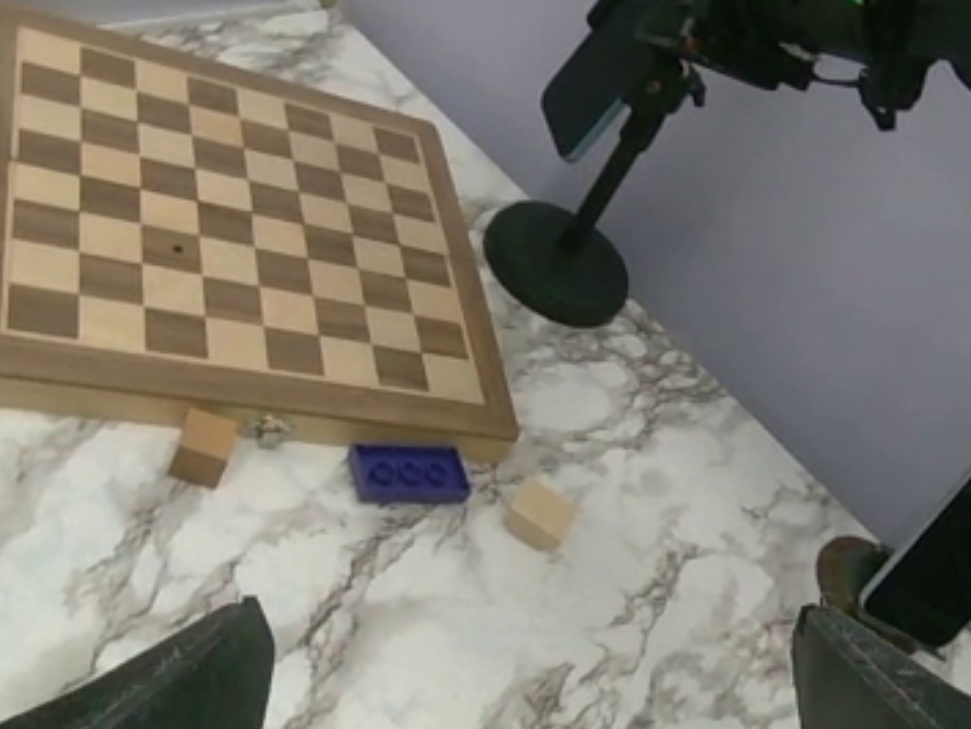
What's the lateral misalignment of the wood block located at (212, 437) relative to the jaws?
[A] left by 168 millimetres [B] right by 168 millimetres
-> [A] left by 168 millimetres
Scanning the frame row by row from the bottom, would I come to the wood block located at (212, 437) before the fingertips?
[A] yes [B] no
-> [B] no
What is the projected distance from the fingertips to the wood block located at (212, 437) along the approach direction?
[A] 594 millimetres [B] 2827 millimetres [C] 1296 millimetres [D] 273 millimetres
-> [D] 273 millimetres
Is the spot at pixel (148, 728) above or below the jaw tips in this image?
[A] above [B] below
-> [B] below
